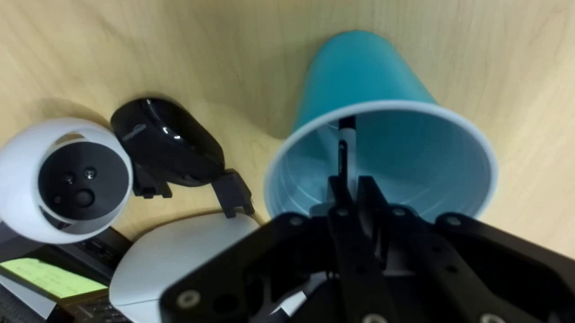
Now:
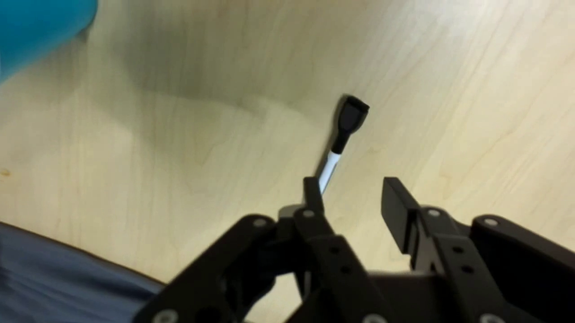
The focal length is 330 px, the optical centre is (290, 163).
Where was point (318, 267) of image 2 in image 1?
on the gripper
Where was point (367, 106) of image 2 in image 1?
out of view
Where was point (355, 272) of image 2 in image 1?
on the gripper
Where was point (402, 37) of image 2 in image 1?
out of view
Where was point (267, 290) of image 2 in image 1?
on the gripper
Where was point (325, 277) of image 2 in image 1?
on the gripper
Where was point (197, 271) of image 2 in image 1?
on the gripper
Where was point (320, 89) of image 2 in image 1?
out of view
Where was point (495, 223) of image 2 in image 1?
on the gripper
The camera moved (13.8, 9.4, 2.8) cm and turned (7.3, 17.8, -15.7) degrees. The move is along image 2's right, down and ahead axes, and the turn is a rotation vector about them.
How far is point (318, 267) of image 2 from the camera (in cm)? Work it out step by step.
In image 1: it moves with the camera, so can't triangulate
Depth by eye: about 9.0 cm
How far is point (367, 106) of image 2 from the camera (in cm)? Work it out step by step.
In image 1: out of view, so can't triangulate
Depth by eye: about 26.4 cm
